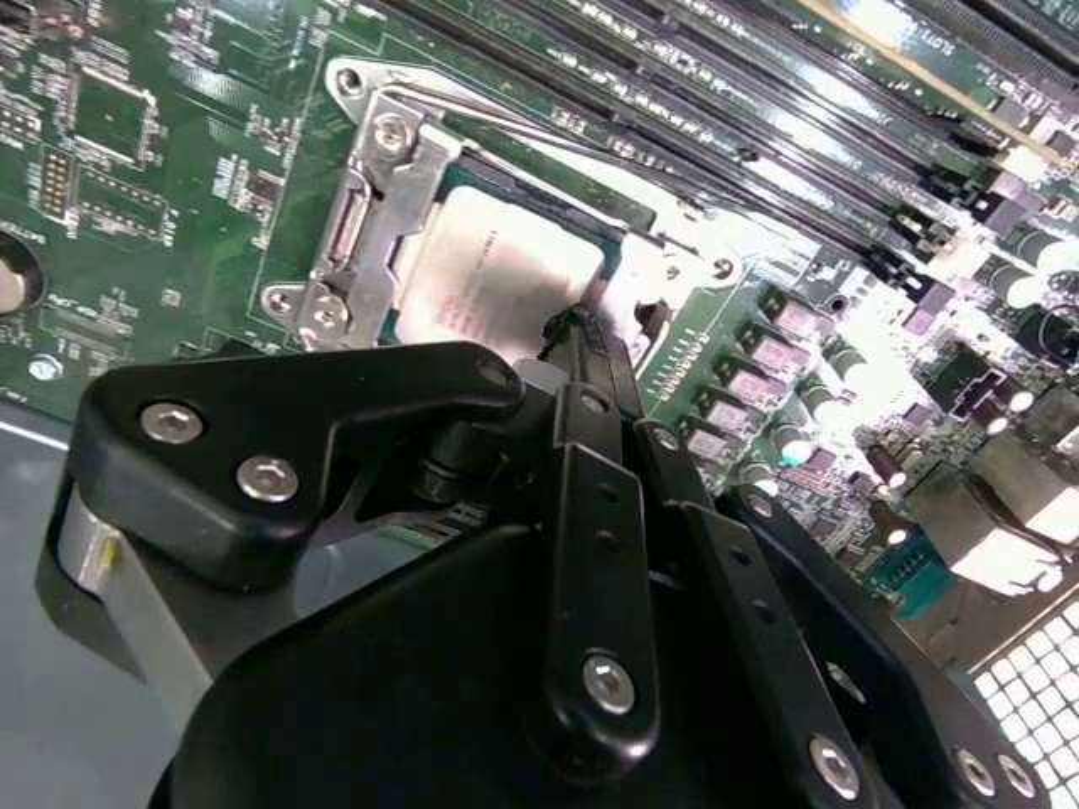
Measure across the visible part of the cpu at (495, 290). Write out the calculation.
True size ~ 3.6 cm
Opposite edges: (410, 247), (548, 317)
Size in pixels = sqrt((548 - 410)**2 + (317 - 247)**2) = 155 px
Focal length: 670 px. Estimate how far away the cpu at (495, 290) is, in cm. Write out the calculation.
Depth = focal length * true size / size in pixels = 670 * 3.6 / 155 = 15.6 cm
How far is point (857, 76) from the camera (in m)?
0.138
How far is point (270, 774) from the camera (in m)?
0.051
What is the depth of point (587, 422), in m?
0.117
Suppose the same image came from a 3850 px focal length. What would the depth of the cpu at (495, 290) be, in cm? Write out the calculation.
Depth = focal length * true size / size in pixels = 3850 * 3.6 / 155 = 89.4 cm
